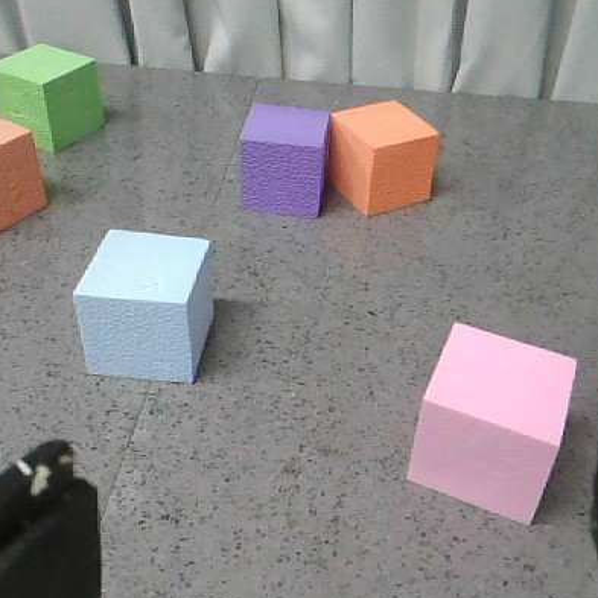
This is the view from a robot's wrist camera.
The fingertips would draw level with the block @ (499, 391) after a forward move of 20.9 cm.
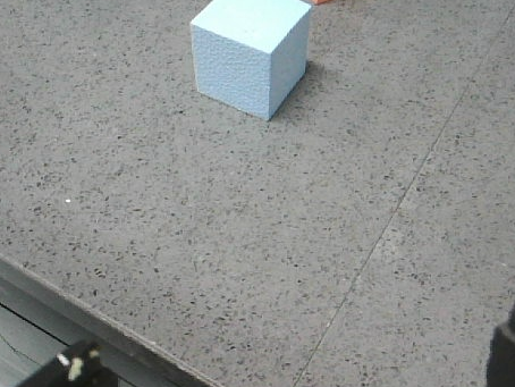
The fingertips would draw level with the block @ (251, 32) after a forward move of 28.0 cm.
